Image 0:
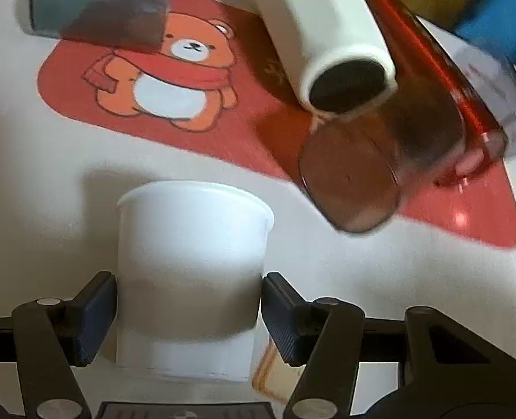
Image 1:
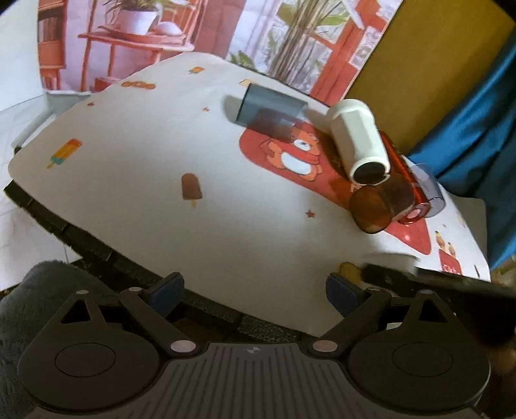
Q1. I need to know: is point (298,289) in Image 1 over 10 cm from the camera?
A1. yes

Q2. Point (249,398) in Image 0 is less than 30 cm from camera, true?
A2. yes

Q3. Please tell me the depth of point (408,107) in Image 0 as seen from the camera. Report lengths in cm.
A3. 23 cm

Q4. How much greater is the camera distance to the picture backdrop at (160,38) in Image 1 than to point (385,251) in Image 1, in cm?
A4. 26 cm

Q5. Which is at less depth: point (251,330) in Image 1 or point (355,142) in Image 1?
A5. point (251,330) in Image 1

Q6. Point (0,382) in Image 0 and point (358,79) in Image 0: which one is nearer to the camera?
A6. point (0,382) in Image 0

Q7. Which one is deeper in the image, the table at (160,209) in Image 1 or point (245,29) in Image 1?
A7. point (245,29) in Image 1

